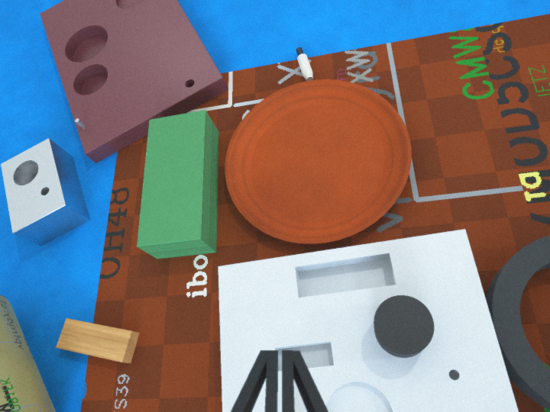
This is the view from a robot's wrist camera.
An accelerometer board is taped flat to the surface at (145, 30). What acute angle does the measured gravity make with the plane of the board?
roughly 90°
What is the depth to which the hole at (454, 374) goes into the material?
roughly 8 mm
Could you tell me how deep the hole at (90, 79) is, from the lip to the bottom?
roughly 12 mm
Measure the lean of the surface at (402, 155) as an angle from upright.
roughly 60°
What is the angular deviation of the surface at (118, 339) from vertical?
roughly 90°
